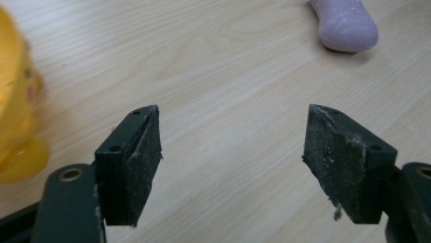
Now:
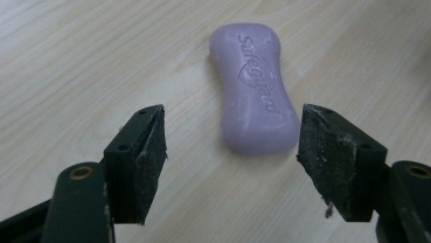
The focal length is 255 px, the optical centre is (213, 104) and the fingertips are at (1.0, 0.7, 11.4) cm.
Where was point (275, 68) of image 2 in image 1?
out of view
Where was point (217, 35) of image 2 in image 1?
out of view
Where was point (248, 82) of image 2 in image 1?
[341, 0]
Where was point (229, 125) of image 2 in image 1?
[327, 23]
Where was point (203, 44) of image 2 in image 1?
out of view
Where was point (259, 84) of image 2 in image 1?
[349, 2]
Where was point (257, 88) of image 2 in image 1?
[348, 4]
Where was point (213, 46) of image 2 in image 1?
out of view
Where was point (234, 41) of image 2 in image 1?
out of view
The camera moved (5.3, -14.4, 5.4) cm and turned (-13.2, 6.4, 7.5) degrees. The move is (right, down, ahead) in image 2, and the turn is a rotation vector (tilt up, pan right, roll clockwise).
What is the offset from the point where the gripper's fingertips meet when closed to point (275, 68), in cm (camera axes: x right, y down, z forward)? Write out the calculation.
In image 1: out of view, so can't triangulate
Depth ~ 16.4 cm
Right of the camera = (x - centre x) * depth / focal length = (275 - 213) * 16.4 / 255 = 4.0 cm
Down from the camera = (y - centre y) * depth / focal length = (68 - 104) * 16.4 / 255 = -2.3 cm
Offset = (right, down, depth) - fingertips = (4.0, -2.3, 16.4) - (1.0, 0.7, 11.4) = (3.0, -3.0, 5.0) cm
Between the fingers? no
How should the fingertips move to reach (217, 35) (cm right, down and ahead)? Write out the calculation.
In image 1: out of view, so can't triangulate
Depth ~ 17.5 cm
Right of the camera = (x - centre x) * depth / focal length = (217 - 213) * 17.5 / 255 = 0.3 cm
Down from the camera = (y - centre y) * depth / focal length = (35 - 104) * 17.5 / 255 = -4.7 cm
Offset = (right, down, depth) - fingertips = (0.3, -4.7, 17.5) - (1.0, 0.7, 11.4) = (-0.7, -5.4, 6.1) cm
Between the fingers? no
